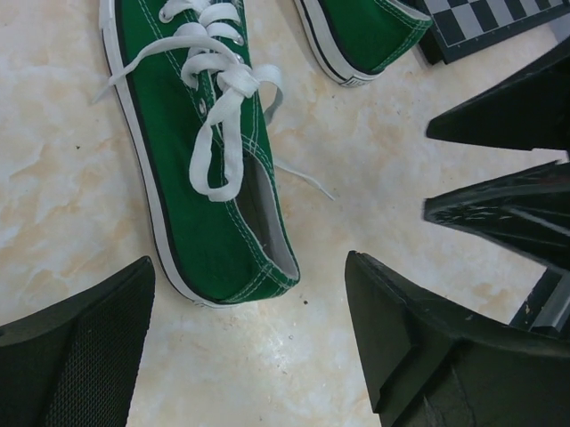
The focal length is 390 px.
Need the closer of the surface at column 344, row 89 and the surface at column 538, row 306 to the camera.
the surface at column 344, row 89

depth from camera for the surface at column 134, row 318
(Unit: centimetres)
approximately 11.3 centimeters

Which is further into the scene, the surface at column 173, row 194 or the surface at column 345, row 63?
the surface at column 345, row 63

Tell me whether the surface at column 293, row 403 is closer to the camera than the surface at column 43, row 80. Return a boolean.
false

